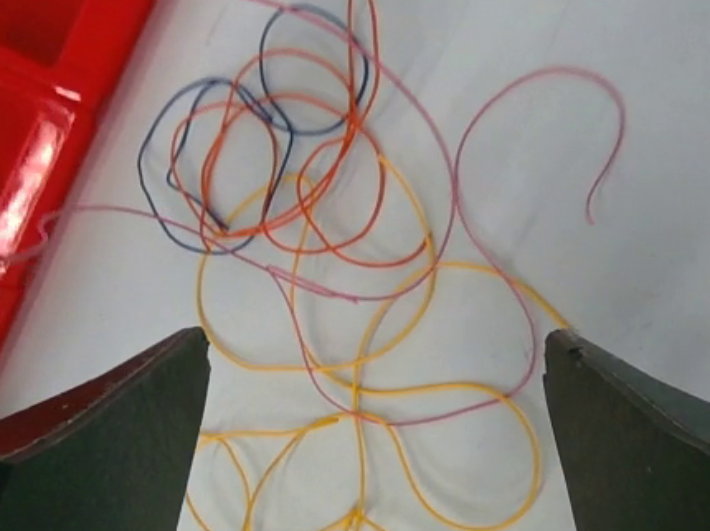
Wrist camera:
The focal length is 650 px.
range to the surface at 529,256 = 27.0 cm
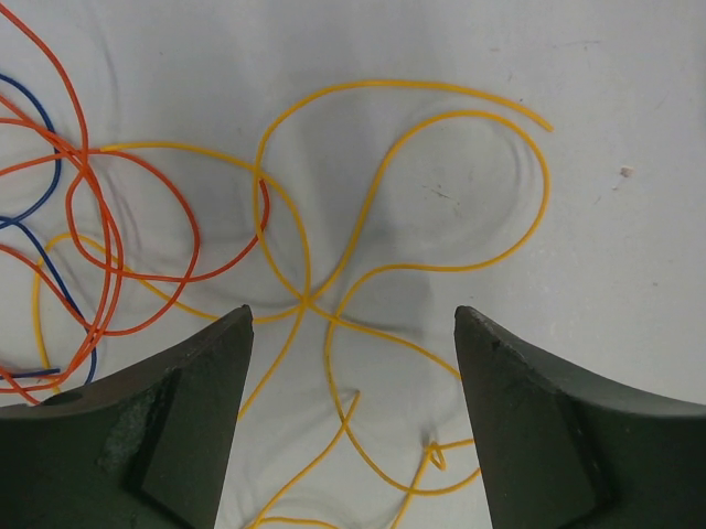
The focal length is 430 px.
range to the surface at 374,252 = 17.1 cm
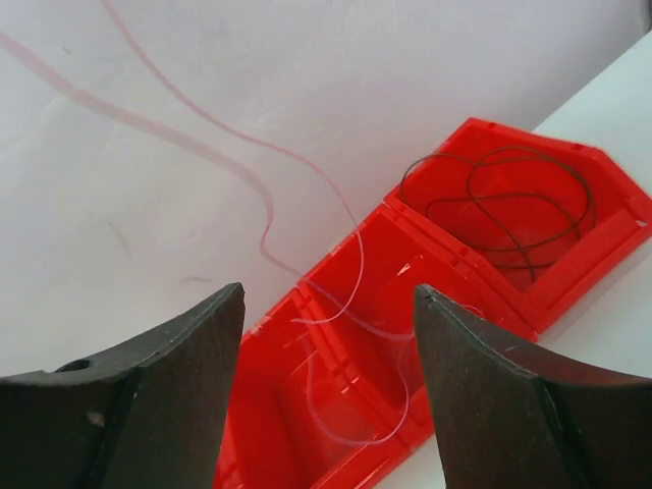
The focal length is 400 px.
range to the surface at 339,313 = 39.2 cm
